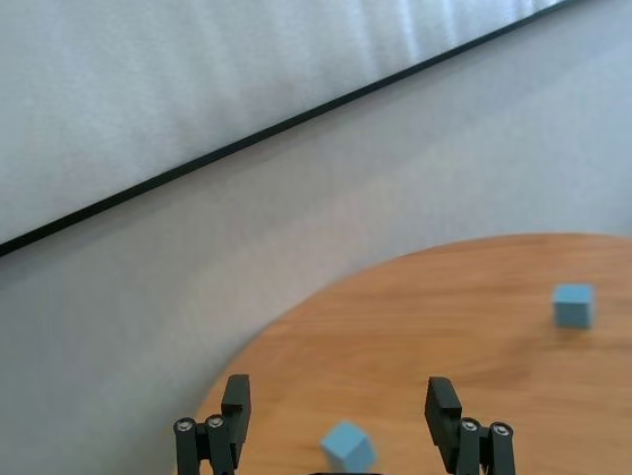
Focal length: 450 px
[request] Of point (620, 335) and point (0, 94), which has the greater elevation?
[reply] point (0, 94)
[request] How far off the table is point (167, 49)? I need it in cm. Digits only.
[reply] 36.1
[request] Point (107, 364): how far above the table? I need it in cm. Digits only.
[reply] 7.3
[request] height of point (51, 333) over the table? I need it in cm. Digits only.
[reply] 13.9
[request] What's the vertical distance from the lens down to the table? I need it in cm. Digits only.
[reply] 29.9
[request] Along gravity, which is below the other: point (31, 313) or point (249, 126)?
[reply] point (31, 313)
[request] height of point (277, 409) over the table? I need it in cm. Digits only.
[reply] 0.0
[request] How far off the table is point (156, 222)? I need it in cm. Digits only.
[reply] 19.7
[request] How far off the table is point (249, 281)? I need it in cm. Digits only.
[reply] 7.0
